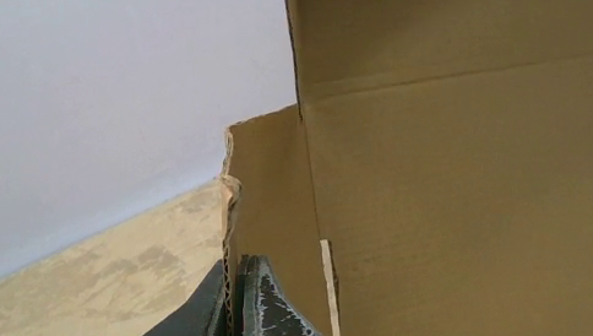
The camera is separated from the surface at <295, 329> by 0.097 meters.
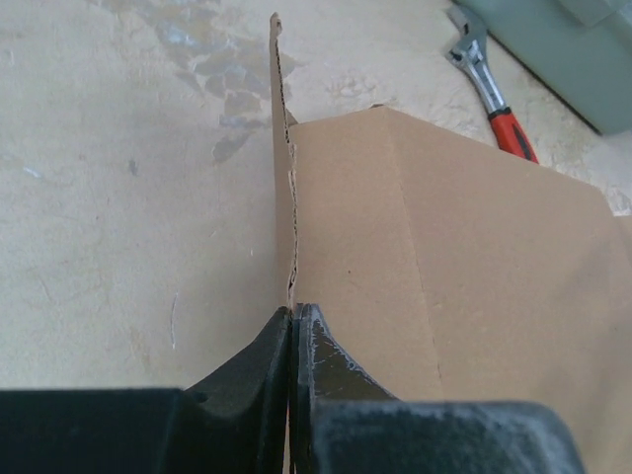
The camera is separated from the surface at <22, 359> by 0.217 meters.
